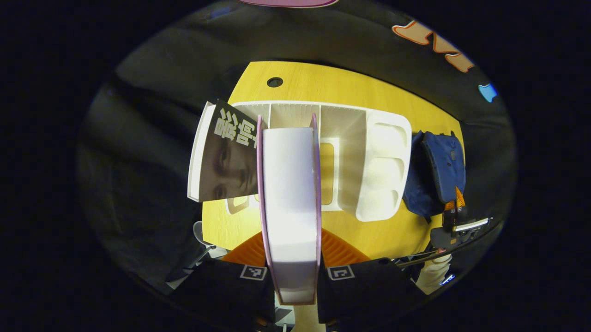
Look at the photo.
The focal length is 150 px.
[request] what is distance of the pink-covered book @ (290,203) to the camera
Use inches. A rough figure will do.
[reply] 4 in
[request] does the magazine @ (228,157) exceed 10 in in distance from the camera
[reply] nope
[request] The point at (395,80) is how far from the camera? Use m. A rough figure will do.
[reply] 0.38 m
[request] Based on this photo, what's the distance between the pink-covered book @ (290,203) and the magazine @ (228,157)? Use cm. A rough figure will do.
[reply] 16 cm
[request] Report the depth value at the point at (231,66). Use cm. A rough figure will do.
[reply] 41 cm
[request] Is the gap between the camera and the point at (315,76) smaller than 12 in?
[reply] nope
